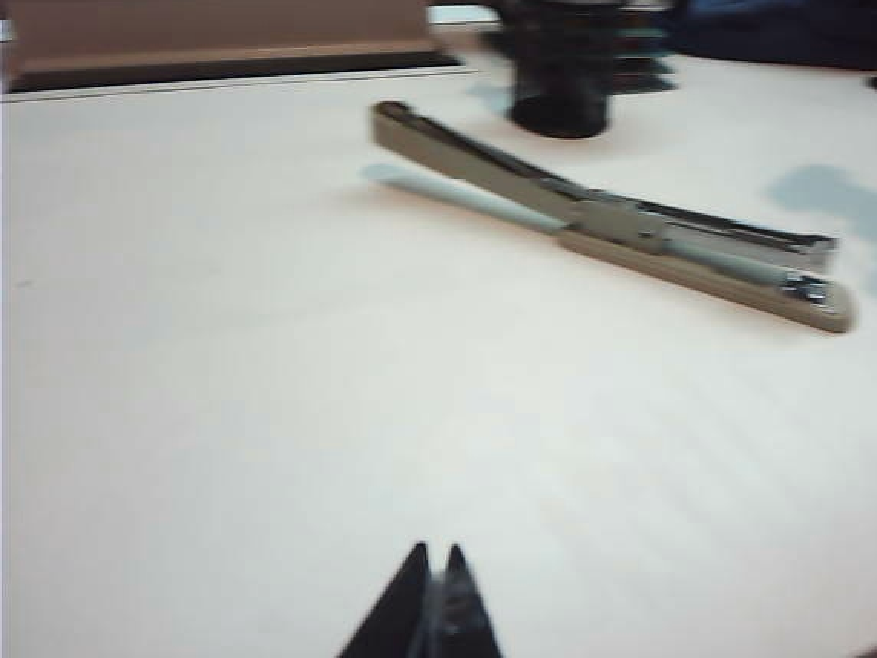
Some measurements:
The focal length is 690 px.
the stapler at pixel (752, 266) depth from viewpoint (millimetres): 369
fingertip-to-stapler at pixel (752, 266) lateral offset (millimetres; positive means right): 138
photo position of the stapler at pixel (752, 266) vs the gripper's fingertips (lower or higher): higher
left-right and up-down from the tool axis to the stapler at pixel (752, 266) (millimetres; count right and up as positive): (138, -88)
